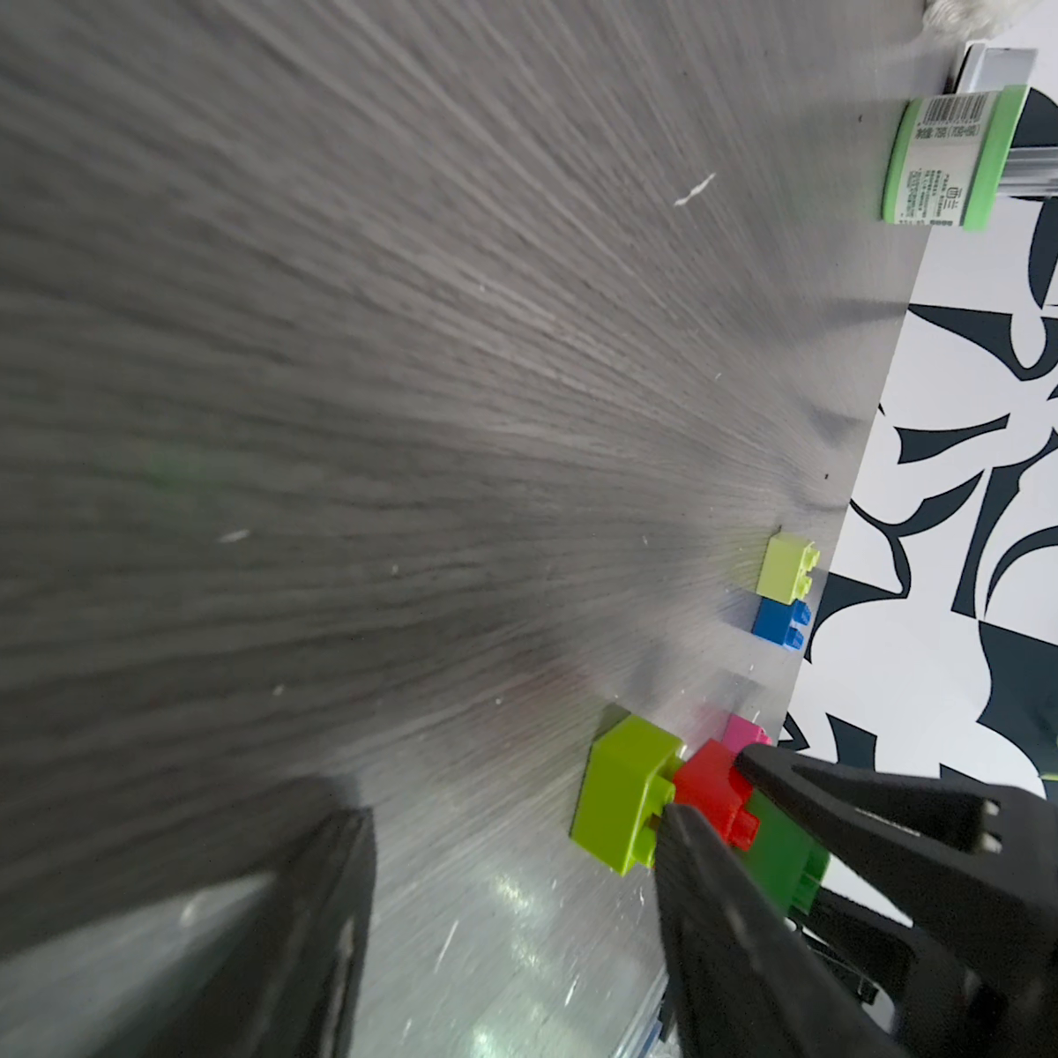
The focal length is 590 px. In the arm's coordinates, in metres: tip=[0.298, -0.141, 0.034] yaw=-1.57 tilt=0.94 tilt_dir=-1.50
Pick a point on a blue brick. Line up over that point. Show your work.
Blue brick: at (780, 623)
Going straight down, the gripper lands at: (411, 780)
Error right in the picture ≈ 0.285 m
Error up in the picture ≈ -0.118 m (measured in the arm's xy plane; from this camera angle, the point appears above the landing spot)
Picture right, in the arm's axes = (cos(yaw), sin(yaw)) = (cos(-1.57), sin(-1.57)) = (0.001, -1.000)
Picture up, in the arm's axes = (-sin(yaw), cos(yaw)) = (1.000, 0.001)
Move = error right * picture right + error up * picture up = 0.285 * (0.001, -1.000) + (-0.118) * (1.000, 0.001) = (-0.118, -0.285) m
Target = tip + move = (0.298, -0.141) + (-0.118, -0.285) = (0.180, -0.426) m
Length of the move = sqrt((-0.118)^2 + (-0.285)^2) = 0.308 m
Lined up before the move (within 0.02 m)? 0.308 >= 0.02, so no
